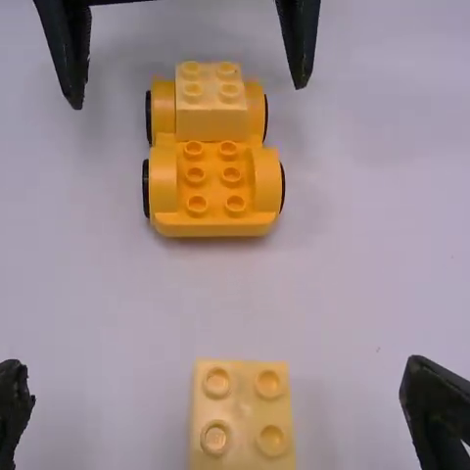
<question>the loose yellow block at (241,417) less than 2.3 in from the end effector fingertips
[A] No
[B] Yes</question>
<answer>[B]</answer>
